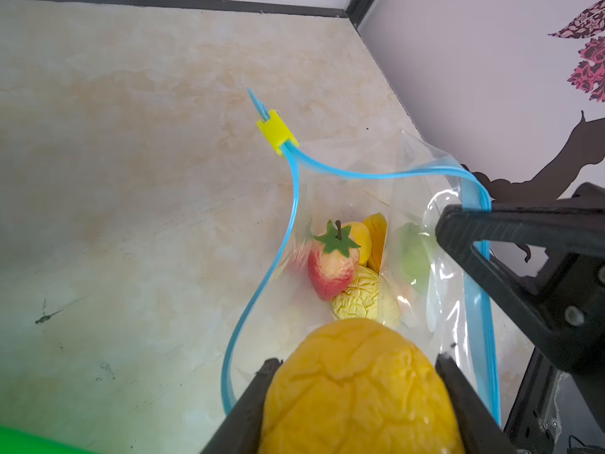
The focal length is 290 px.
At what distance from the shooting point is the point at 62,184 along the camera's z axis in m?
0.296

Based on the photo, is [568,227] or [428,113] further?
[428,113]

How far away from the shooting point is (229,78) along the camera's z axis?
40.7 cm

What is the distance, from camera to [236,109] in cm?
39.5

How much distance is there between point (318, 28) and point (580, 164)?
509 mm

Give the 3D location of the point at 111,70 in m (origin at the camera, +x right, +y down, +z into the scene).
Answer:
(-0.200, -0.158, 0.348)

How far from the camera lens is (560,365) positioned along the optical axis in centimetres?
11.2

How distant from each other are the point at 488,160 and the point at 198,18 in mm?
542

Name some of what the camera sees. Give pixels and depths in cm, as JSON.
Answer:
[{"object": "lemon", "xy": [361, 404], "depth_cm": 6.3}]

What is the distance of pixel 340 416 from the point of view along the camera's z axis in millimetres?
63

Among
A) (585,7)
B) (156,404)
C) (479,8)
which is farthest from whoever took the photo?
(479,8)

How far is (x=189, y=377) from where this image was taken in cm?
28.3

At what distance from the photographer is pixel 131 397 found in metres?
0.266

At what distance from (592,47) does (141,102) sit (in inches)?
23.94

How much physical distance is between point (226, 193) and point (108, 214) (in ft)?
0.346

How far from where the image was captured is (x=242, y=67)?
1.386ft

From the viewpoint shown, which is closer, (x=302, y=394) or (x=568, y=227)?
(x=302, y=394)

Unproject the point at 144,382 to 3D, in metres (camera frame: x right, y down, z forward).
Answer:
(-0.123, 0.116, 0.272)
